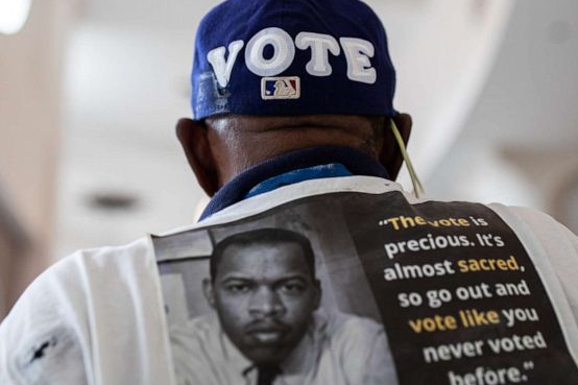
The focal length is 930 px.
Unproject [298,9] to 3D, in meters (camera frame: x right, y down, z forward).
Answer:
(0.01, -0.25, 1.26)

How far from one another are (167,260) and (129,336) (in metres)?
0.10

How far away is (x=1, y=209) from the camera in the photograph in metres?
8.73

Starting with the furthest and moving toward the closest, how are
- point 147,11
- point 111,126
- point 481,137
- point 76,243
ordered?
1. point 76,243
2. point 111,126
3. point 147,11
4. point 481,137

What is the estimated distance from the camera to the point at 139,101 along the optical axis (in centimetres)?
1275

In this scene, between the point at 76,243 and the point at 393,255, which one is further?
the point at 76,243

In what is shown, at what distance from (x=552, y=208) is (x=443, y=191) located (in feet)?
4.83

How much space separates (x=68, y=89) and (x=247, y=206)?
462 inches

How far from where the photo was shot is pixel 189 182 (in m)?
15.8

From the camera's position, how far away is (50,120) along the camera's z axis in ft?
34.2

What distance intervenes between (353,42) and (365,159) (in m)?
0.17

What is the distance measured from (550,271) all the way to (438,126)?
8.10 meters

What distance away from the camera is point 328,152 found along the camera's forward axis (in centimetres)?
120

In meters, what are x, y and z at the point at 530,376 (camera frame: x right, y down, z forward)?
(0.27, 0.21, 1.05)

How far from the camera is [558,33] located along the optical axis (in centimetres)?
618

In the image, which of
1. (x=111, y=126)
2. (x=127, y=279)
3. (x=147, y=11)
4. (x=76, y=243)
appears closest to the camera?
(x=127, y=279)

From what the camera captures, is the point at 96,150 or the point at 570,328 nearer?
the point at 570,328

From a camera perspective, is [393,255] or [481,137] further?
[481,137]

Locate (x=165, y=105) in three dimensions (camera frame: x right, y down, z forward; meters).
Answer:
(-1.70, -1.19, 12.79)

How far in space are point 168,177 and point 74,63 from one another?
3.98 m

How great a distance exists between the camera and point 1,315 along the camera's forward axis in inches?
358

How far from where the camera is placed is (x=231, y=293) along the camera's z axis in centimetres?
102

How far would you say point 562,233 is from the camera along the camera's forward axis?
1197 mm
